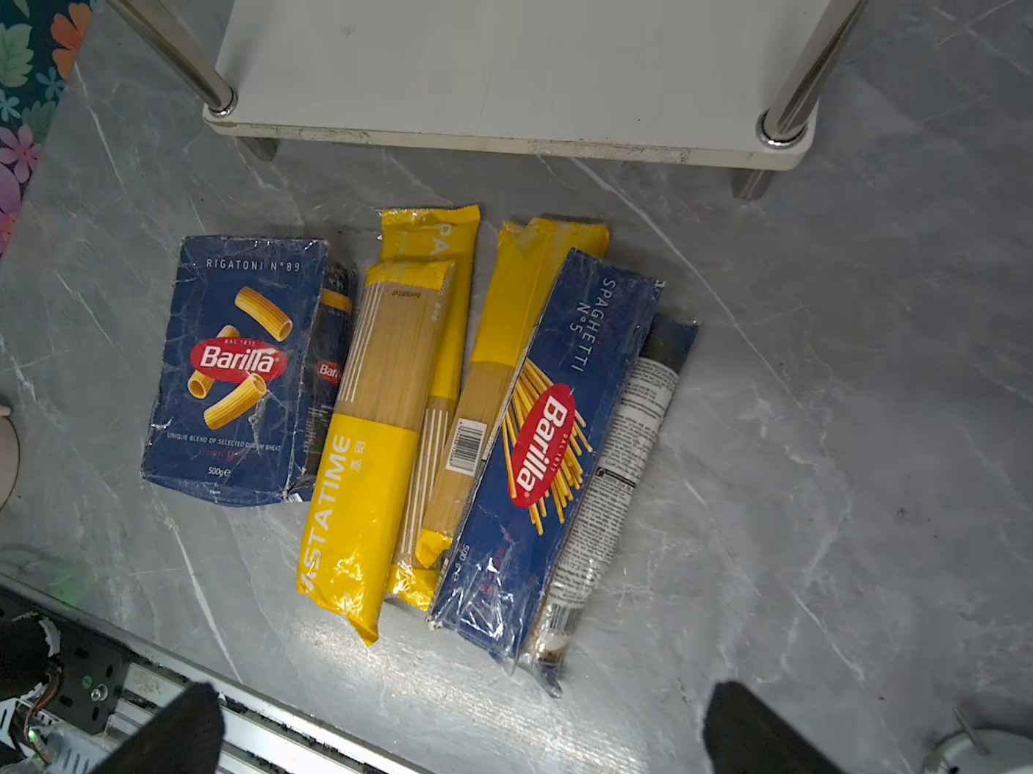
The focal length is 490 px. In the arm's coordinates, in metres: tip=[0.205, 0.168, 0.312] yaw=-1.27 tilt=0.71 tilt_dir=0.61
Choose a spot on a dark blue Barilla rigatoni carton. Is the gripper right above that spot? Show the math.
Dark blue Barilla rigatoni carton: at (234, 367)
Going straight down, the gripper lands at: (552, 582)
Offset right in the image ≈ -0.250 m
Offset up in the image ≈ 0.159 m
Image right, in the arm's axes = (cos(yaw), sin(yaw)) = (cos(-1.27), sin(-1.27)) = (0.296, -0.955)
Image up, in the arm's axes = (-sin(yaw), cos(yaw)) = (0.955, 0.296)
Move = offset right × image right + offset up × image up = -0.250 × (0.296, -0.955) + 0.159 × (0.955, 0.296) = (0.078, 0.286) m
Target = tip + move = (0.205, 0.168) + (0.078, 0.286) = (0.283, 0.454) m
Length of the move = √(0.078² + 0.286²) = 0.296 m
Lined up (within 0.02 m)? 0.296 ≥ 0.02, so no
